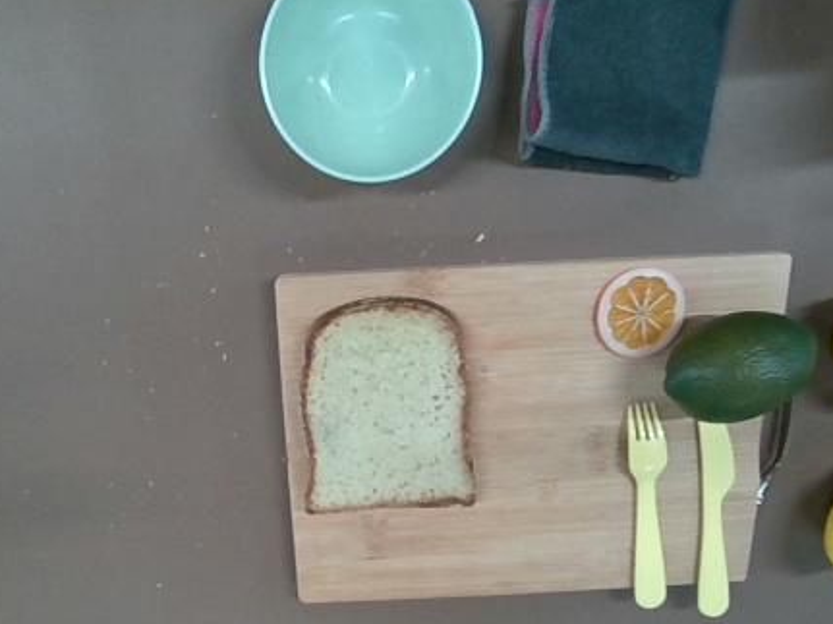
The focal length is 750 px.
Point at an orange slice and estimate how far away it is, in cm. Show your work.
Location: (642, 306)
Edges: (596, 312), (685, 312)
Span in the image = 685 − 596 = 89 px
Physical span ≈ 5.7 cm
Depth = focal length × physical span ÷ span in the image = 750 × 5.7 ÷ 89 = 48.0 cm
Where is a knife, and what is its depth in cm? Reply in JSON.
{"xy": [716, 439], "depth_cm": 50.4}
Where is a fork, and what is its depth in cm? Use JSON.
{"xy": [646, 435], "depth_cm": 49.8}
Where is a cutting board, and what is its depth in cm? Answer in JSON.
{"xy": [547, 526], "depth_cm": 53.0}
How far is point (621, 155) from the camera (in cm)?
43.5
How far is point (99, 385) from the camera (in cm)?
51.3
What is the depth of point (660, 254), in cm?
48.3
